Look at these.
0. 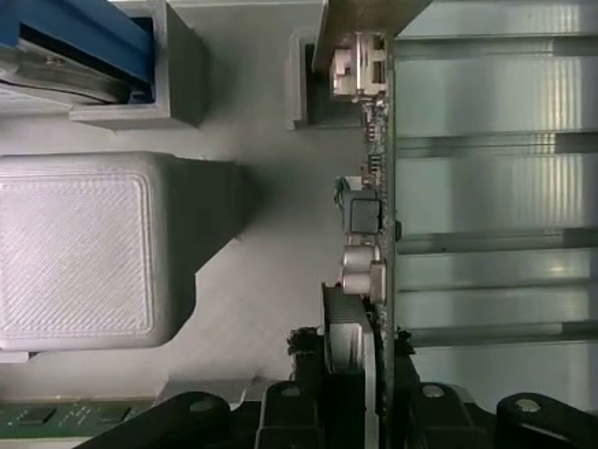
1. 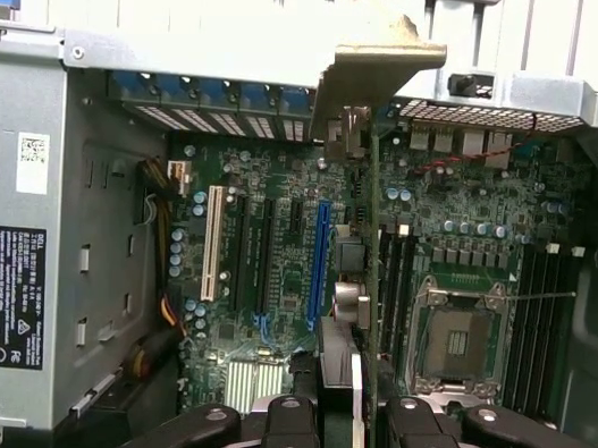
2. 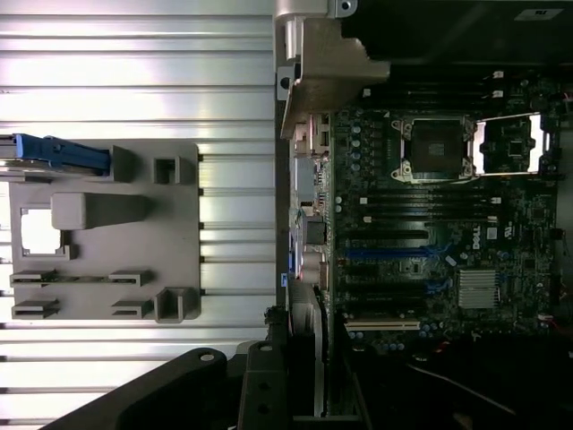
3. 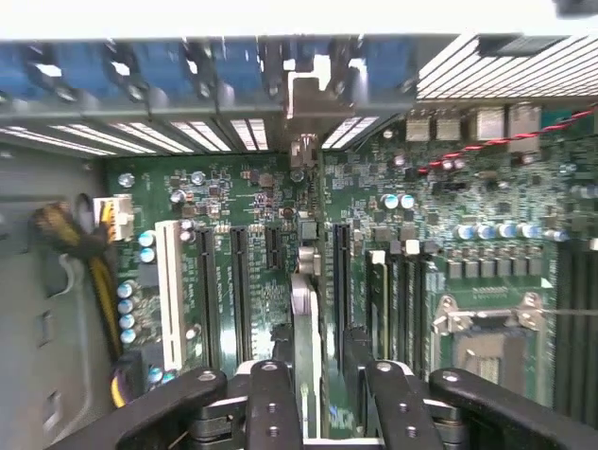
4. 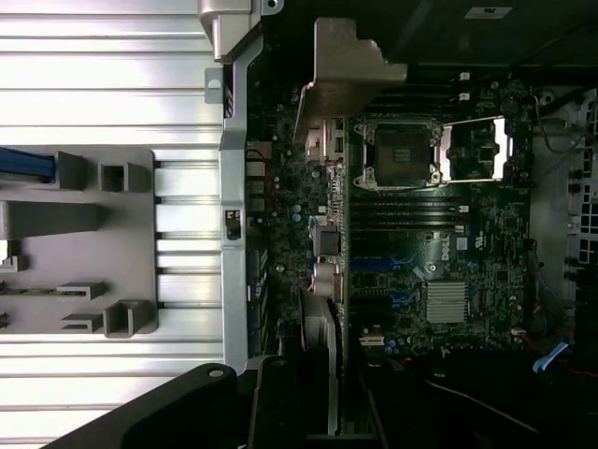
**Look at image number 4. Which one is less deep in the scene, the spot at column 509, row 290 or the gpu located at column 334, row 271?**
The gpu located at column 334, row 271 is closer.

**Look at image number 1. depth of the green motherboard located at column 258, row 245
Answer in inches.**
It's about 13.5 inches away.

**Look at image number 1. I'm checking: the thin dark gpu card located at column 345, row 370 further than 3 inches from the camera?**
Yes

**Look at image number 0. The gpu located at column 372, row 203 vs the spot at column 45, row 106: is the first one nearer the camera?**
Yes

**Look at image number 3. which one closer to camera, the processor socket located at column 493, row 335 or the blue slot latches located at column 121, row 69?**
The blue slot latches.

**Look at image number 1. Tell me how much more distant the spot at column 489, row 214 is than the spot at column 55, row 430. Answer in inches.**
My estimate is 5.3 inches.

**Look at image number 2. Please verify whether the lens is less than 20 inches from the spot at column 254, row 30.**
Yes

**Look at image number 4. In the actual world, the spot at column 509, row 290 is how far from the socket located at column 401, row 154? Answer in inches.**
Looks like 7.6 inches.

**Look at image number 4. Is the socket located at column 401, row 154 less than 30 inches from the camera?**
Yes

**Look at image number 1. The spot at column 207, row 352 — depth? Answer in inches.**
I'd say 13.7 inches.

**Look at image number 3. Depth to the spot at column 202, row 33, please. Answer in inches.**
The depth is 2.8 inches.

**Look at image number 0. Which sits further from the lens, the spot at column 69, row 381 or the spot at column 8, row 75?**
The spot at column 69, row 381 is the farther one.

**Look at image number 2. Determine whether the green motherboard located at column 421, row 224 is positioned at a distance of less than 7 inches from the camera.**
No

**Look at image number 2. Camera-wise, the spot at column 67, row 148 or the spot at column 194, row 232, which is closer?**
The spot at column 67, row 148.

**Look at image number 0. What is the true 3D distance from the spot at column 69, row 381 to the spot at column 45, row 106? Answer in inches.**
Straight line: 4.5 inches.

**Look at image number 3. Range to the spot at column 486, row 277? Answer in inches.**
Its depth is about 9.1 inches.

